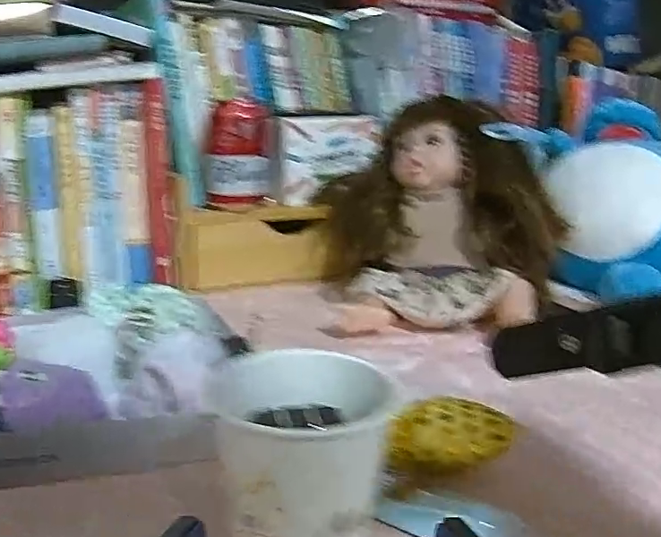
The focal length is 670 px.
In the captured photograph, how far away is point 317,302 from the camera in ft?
2.188

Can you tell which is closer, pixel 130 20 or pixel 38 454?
pixel 38 454

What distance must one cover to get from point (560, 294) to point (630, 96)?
42.5cm

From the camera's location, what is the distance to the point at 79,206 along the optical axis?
65.6 cm

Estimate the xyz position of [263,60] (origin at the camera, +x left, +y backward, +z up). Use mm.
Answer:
(75, -739, 240)

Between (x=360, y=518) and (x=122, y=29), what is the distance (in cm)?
55.1

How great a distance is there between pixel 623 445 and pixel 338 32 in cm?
57.2

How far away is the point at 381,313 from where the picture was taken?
569 mm

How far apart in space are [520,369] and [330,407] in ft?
0.326

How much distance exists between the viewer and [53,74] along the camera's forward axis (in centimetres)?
59.6

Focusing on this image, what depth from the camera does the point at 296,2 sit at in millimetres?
746

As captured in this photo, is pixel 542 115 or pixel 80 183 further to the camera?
pixel 542 115

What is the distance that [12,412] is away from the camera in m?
0.336

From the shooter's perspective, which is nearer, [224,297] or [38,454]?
[38,454]

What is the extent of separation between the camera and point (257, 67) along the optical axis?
0.737m

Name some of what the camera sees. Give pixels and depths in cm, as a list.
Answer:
- paper cup [303,468]: 23.4 cm

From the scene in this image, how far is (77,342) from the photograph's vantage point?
408 mm

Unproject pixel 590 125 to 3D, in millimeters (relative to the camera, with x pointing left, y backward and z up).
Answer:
(-276, -672, 160)
